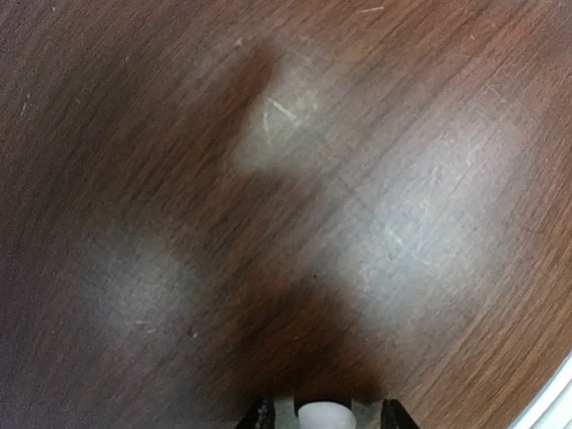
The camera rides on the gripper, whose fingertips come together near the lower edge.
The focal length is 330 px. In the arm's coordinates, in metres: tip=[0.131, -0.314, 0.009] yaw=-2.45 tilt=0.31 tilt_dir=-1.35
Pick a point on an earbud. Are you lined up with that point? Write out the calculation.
Earbud: at (327, 424)
Going straight down, the gripper lands at: (327, 414)
Offset right in the image ≈ -0.001 m
Offset up in the image ≈ 0.001 m
Image right, in the arm's axes = (cos(yaw), sin(yaw)) = (cos(-2.45), sin(-2.45)) = (-0.770, -0.638)
Image up, in the arm's axes = (-sin(yaw), cos(yaw)) = (0.638, -0.770)
Move = offset right × image right + offset up × image up = -0.001 × (-0.770, -0.638) + 0.001 × (0.638, -0.770) = (0.001, 0.000) m
Goal = tip + move = (0.131, -0.314) + (0.001, 0.000) = (0.132, -0.314) m
Distance to move = √(0.001² + 0.000²) = 0.001 m
Lined up (within 0.02 m)? 0.001 < 0.02, so yes
